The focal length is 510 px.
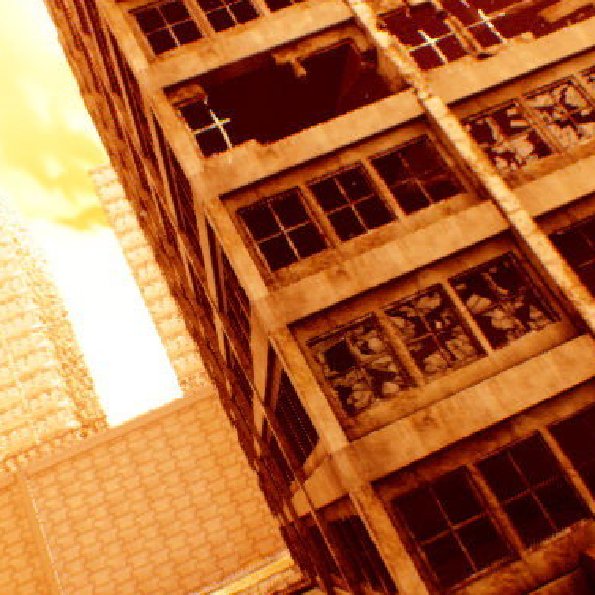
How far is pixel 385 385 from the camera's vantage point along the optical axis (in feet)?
62.4

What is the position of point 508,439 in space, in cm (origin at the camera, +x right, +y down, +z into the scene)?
(342, 238, 851)

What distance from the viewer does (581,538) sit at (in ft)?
25.9

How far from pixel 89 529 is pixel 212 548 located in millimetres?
12706

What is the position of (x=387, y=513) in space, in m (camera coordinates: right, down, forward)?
(1.41, 3.43, 7.78)

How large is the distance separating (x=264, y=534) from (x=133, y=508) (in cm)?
1361

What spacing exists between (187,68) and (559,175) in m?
7.86

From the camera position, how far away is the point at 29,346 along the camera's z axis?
209 ft

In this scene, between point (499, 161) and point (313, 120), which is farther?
point (499, 161)

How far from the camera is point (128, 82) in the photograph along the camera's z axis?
46.1ft

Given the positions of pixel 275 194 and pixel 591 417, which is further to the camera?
pixel 591 417

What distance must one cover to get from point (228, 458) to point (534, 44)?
150 ft

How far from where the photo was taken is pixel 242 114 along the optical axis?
1342 centimetres

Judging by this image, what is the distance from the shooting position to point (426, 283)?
9.72 metres

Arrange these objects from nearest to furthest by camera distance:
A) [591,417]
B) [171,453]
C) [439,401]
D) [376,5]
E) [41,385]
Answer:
[439,401], [376,5], [591,417], [171,453], [41,385]

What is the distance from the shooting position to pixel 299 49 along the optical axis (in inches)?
479

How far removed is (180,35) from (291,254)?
21.2 feet

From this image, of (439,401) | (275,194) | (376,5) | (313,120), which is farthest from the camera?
(313,120)

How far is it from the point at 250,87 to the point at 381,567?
1096cm

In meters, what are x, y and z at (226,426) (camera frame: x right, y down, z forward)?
(-7.66, 13.93, 52.15)

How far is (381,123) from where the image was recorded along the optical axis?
11164mm

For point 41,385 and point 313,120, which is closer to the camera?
point 313,120

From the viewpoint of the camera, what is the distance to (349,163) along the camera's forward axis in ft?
35.5
